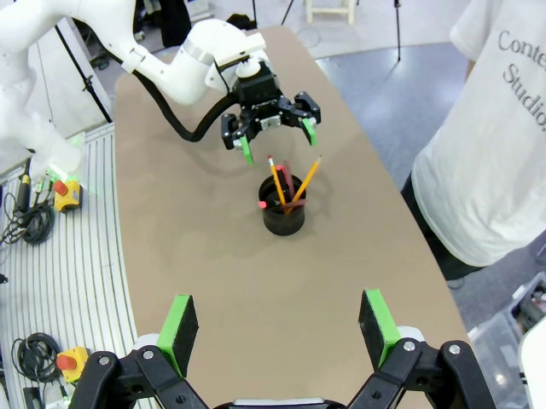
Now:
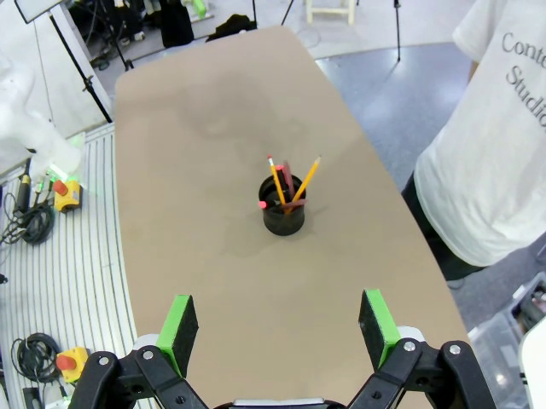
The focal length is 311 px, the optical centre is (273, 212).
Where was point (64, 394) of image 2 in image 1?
[64, 394]
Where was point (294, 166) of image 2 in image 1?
[294, 166]
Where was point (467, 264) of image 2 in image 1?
[464, 264]
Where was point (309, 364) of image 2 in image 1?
[309, 364]
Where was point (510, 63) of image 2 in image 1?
[507, 61]
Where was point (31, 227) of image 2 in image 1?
[31, 227]
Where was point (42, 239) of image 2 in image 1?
[42, 239]
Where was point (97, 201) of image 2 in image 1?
[97, 201]
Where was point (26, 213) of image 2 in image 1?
[26, 213]
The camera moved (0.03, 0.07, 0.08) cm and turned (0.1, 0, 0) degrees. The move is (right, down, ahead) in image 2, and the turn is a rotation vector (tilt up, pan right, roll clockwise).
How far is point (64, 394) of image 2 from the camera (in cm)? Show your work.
In image 1: (64, 394)
Lens distortion: too large to triangulate
Depth by eye ≈ 55.4 cm
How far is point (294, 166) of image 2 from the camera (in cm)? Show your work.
In image 1: (294, 166)
Lens distortion: small
With the camera's turn undone = (294, 166) rotated by (-0.1, 0, 0) degrees = (294, 167)
Parallax in y = 167 - 166 = 1 px, too small to triangulate
Depth by eye ≈ 67.1 cm
